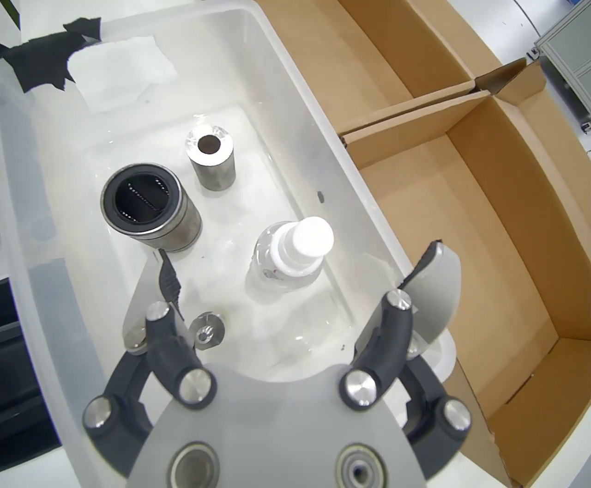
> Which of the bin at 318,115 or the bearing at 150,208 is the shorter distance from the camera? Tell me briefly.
The bin is closest.
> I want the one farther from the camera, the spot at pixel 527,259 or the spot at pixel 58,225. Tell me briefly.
The spot at pixel 527,259 is further.
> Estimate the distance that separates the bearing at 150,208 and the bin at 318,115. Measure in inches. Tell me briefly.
About 5.9in.
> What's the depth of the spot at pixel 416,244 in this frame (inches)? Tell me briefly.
I'd say 9.5in.
